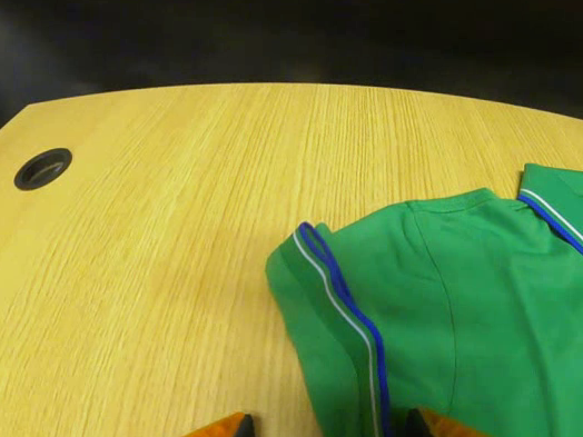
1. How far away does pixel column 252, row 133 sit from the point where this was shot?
Somewhere near 240 millimetres.
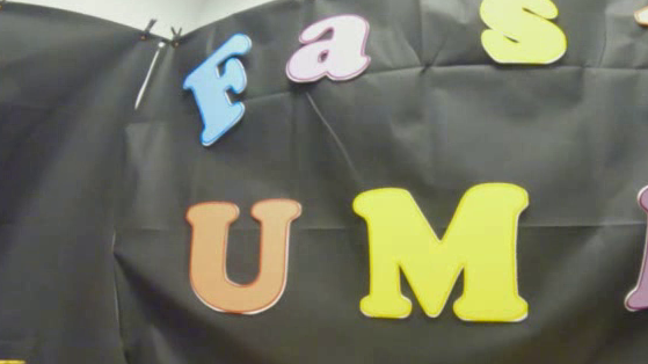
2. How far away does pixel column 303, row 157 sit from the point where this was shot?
Somewhere near 893 millimetres.
